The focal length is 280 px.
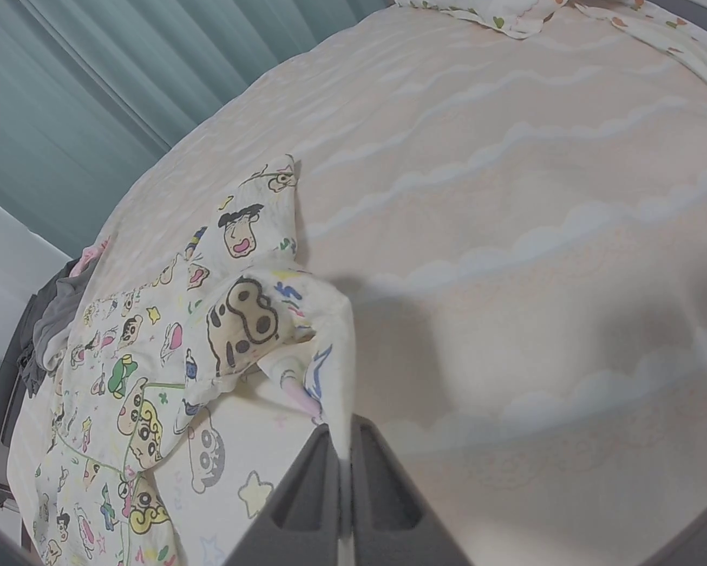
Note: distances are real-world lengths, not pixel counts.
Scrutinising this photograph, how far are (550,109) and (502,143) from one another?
0.185 feet

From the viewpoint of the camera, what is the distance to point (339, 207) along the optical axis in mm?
210

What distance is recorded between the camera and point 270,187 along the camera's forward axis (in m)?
0.25

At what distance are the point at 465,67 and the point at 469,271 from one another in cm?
25.7

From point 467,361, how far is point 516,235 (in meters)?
0.07

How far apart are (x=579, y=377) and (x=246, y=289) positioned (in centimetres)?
14.3

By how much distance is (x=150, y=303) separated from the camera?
251 mm

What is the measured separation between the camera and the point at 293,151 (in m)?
0.31

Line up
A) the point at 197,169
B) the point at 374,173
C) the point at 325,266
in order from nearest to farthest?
the point at 325,266 < the point at 374,173 < the point at 197,169

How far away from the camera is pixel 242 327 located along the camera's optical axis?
0.12 meters

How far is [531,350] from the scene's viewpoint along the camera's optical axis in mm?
104

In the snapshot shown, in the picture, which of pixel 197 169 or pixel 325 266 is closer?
pixel 325 266

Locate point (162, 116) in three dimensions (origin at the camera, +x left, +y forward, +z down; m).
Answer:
(0.997, 1.137, -0.873)

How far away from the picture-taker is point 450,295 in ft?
0.44

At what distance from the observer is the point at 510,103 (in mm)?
181

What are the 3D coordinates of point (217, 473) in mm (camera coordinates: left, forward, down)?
(72, 123, 103)

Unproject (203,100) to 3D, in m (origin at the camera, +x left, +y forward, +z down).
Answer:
(0.740, 1.128, -0.913)

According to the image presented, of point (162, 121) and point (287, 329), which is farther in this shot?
point (162, 121)

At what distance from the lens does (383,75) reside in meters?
0.32

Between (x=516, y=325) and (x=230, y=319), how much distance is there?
124mm

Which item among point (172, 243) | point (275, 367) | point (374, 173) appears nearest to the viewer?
point (275, 367)

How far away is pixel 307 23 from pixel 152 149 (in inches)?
42.23
